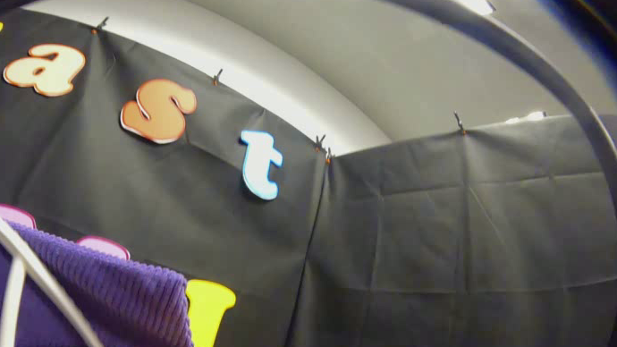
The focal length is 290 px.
Query: Which object, the surface at x=440, y=219 or the surface at x=146, y=95, has more distance to the camera?
Result: surface at x=440, y=219
Query: For the surface at x=376, y=181 and the surface at x=392, y=117, which is farther from the camera?
Result: surface at x=392, y=117
Query: Now find how far the surface at x=319, y=59 is from the surface at x=283, y=131. Give it in centimeters. Just the number.
Result: 122.7
Query: Checking: how far is the surface at x=319, y=59 from my camera right now, in centimeters? Just the number.
Result: 203.9
Query: Assess if the surface at x=396, y=299 is at a larger distance from the camera than the surface at x=283, y=131. Answer yes or no.
Result: No
Query: Distance of the surface at x=396, y=299 relative to the surface at x=146, y=95, in centimeters? Just the number.
Result: 99.0
Query: Please determine how far apart the surface at x=392, y=117 and the surface at x=376, y=181 are. Give it in centimeters. Just the number.
Result: 159.3
